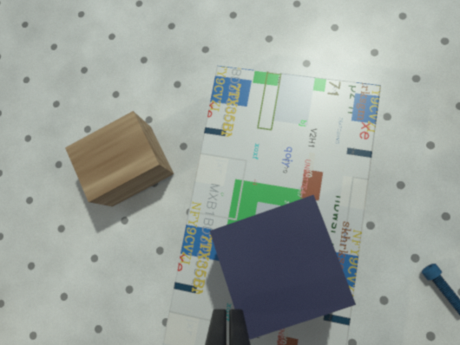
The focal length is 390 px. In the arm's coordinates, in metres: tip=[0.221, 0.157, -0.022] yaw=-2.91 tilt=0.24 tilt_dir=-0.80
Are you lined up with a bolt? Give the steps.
Bolt: pixel (444, 288)
Spot straight below the gripper: (240, 295)
Offset right in the picture: about 0.111 m
Offset up in the picture: about 0.005 m
Picture right, in the arm's axes = (cos(yaw), sin(yaw)) = (cos(-2.91), sin(-2.91)) = (-0.973, -0.230)
Picture up, in the arm's axes = (-sin(yaw), cos(yaw)) = (0.230, -0.973)
Move = offset right * picture right + offset up * picture up = 0.111 * (-0.973, -0.230) + 0.005 * (0.230, -0.973) = (-0.107, -0.030) m
Target = tip + move = (0.221, 0.157) + (-0.107, -0.030) = (0.114, 0.127) m
Distance to move = sqrt((-0.107)^2 + (-0.030)^2) = 0.111 m
Lined up (within 0.02 m)? 0.111 >= 0.02, so no
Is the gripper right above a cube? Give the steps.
Cube: pixel (281, 267)
Spot straight below the gripper: (240, 295)
Offset right in the picture: about 0.022 m
Offset up in the picture: about 0.018 m
Picture right, in the arm's axes = (cos(yaw), sin(yaw)) = (cos(-2.91), sin(-2.91)) = (-0.973, -0.230)
Picture up, in the arm's axes = (-sin(yaw), cos(yaw)) = (0.230, -0.973)
Move = offset right * picture right + offset up * picture up = 0.022 * (-0.973, -0.230) + 0.018 * (0.230, -0.973) = (-0.017, -0.023) m
Target = tip + move = (0.221, 0.157) + (-0.017, -0.023) = (0.204, 0.134) m
Distance to move = sqrt((-0.017)^2 + (-0.023)^2) = 0.029 m
Lined up (within 0.02 m)? 0.029 >= 0.02, so no
